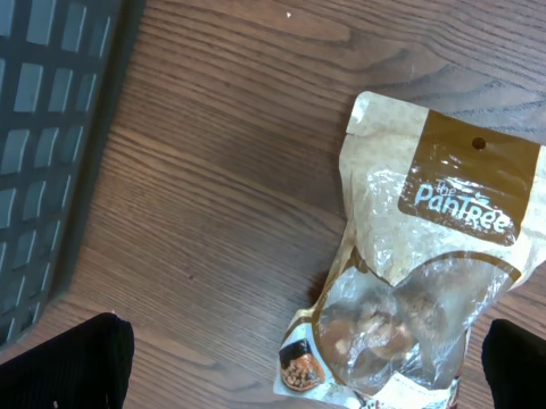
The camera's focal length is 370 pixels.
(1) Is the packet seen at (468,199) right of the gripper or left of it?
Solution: right
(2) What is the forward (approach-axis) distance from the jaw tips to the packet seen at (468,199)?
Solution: approximately 0.121 meters
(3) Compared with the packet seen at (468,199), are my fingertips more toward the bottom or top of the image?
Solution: bottom
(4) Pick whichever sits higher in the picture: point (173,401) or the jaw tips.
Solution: the jaw tips
